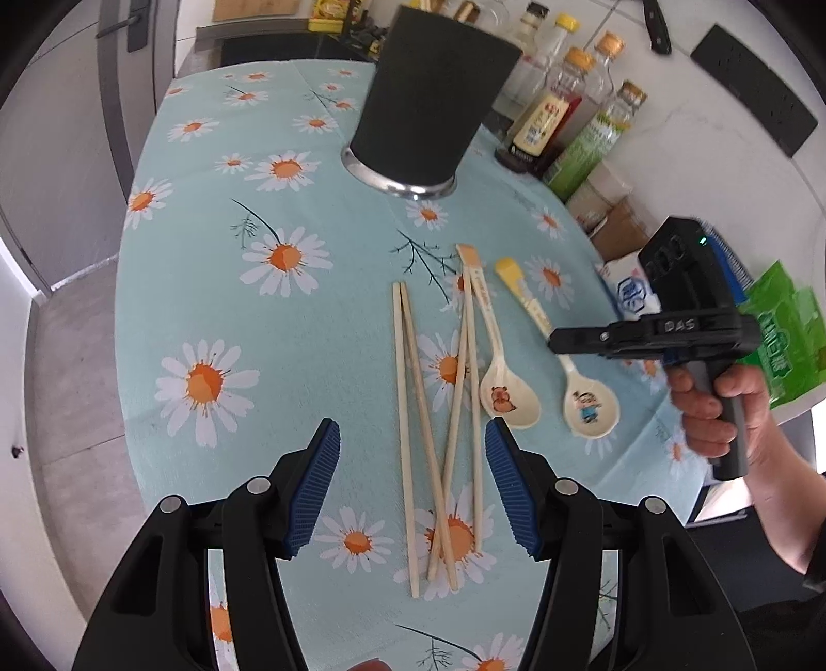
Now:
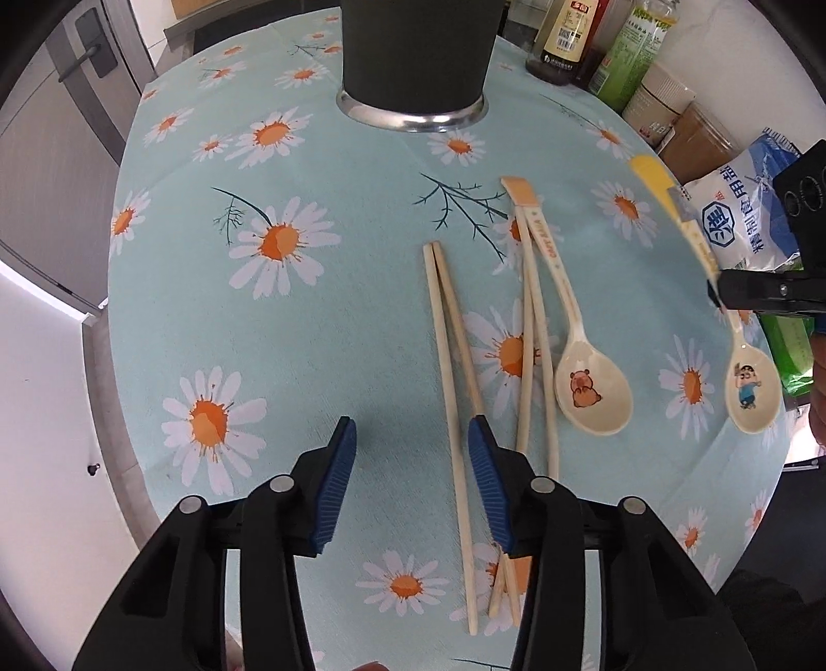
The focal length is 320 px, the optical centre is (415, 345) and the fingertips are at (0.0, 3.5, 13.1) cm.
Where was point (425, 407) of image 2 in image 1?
[383, 395]
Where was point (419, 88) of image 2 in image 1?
[407, 161]
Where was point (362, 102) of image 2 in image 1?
[361, 162]
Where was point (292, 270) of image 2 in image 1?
[293, 280]
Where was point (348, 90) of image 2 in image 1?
[352, 148]
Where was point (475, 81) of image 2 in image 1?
[451, 164]
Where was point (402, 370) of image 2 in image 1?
[368, 367]
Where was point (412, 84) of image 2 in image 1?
[403, 157]
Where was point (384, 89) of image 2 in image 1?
[381, 156]
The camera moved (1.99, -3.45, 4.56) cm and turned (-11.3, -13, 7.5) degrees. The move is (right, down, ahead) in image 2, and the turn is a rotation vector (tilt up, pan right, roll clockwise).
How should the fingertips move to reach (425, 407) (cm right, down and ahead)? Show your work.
In image 1: (383, 395)
Lens distortion: small
Without the rotation = (383, 395) rotated by (11.3, 13, -7.5) degrees = (459, 330)
Disparity in y = 330 - 407 = -77 px
Pixels from centre = 330 - 345 = -15 px
Depth = (focal length · move down - pixels from centre · move ahead) / disparity = (320 · (-3.45) - (-15) · 4.56) / (-77) = (-1104 - (-68.4)) / (-77) = -1035.6 / (-77) = 13.4 cm
Right of the camera = (x - centre x) · depth / focal length = (425 - 415) · 13.4 / 320 = 0.4 cm
Down from the camera = (y - centre y) · depth / focal length = (407 - 345) · 13.4 / 320 = 2.6 cm
Offset = (right, down, depth) - fingertips = (0.4, 2.6, 13.4) - (0.0, 3.5, 13.1) = (0.4, -0.9, 0.3) cm
Would closing now pinch that exact spot? maybe
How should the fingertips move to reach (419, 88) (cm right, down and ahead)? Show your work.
In image 1: (407, 161)
Lens distortion: too large to triangulate
Depth ≈ 15.7 cm
Right of the camera ≈ 0.3 cm
Down from the camera ≈ -16.7 cm
Offset = (right, down, depth) - fingertips = (0.3, -16.7, 15.7) - (0.0, 3.5, 13.1) = (0.3, -20.2, 2.6) cm
Would closing now pinch that exact spot? no
